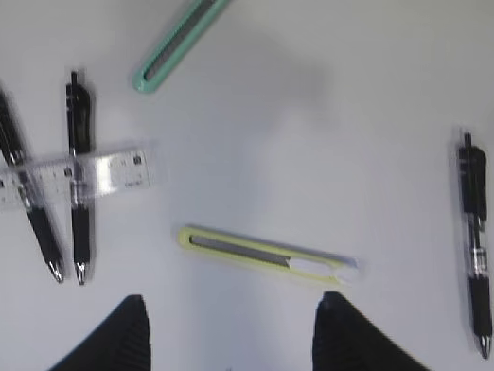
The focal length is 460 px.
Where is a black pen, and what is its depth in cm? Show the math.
Position in the image: (471, 156)
Opposite edges: (471, 143), (479, 344)
Apparent size = sqrt((479 - 471)^2 + (344 - 143)^2) = 201 px
True size: about 13.5 cm
Depth = focal length * true size / apparent size = 460 * 13.5 / 201 = 30.9 cm
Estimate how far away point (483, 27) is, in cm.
30.5
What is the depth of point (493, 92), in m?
0.31
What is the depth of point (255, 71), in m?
0.32
